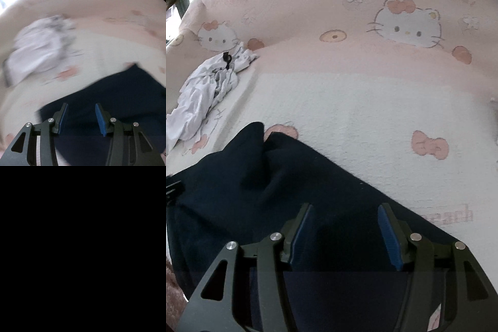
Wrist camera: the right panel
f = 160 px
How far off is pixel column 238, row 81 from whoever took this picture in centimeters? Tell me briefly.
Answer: 29.6 cm or so.
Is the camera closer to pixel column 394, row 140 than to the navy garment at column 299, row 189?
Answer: No
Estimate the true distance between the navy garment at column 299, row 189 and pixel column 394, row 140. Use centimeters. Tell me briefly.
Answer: Approximately 12.2 cm.
